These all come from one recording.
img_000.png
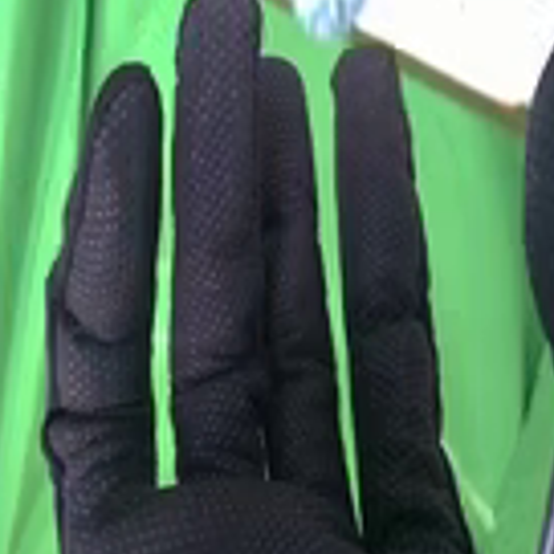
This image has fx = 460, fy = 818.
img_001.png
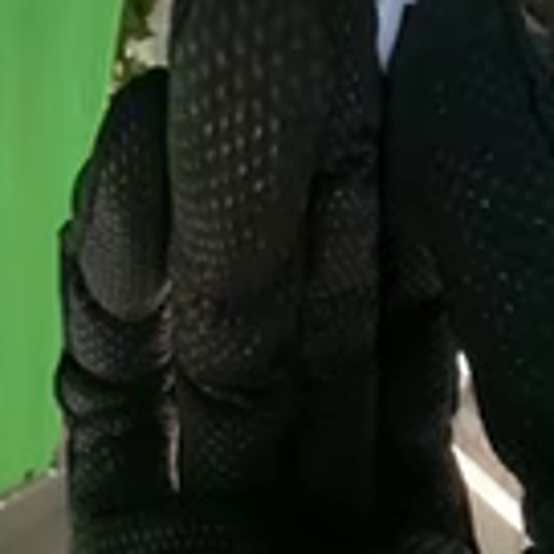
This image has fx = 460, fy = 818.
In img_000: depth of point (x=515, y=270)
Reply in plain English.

The depth is 4.3 ft.

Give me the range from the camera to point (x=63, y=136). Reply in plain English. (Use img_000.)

That's 3.8 ft.

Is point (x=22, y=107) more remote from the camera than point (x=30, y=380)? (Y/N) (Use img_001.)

N

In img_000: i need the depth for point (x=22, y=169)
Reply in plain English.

About 3.8 ft from the camera.

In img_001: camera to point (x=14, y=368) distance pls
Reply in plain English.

Depth: 3.9 ft.

